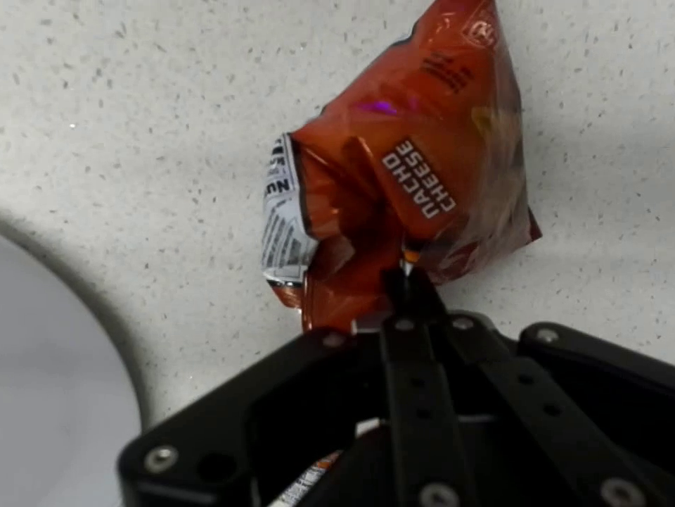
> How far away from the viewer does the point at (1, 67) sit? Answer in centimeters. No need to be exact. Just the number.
19
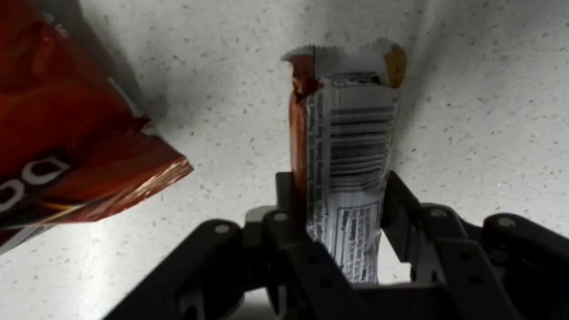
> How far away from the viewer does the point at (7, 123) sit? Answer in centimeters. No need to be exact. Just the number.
15
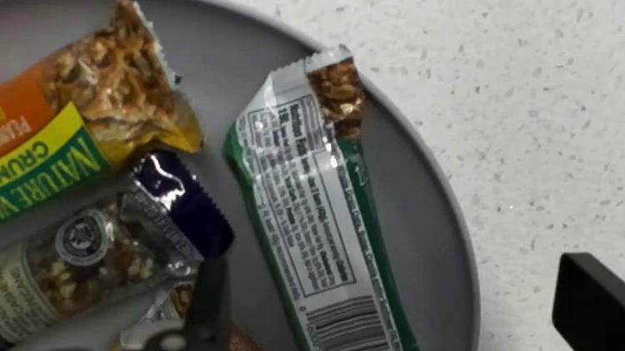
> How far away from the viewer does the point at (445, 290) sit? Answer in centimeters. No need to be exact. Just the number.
23
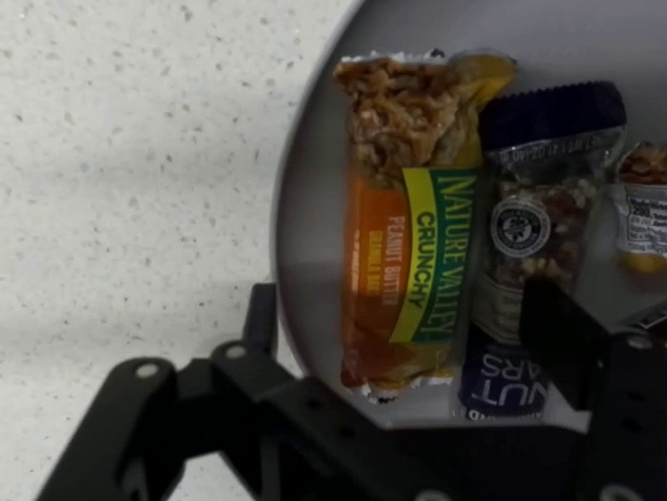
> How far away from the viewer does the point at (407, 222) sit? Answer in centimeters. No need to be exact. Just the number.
17
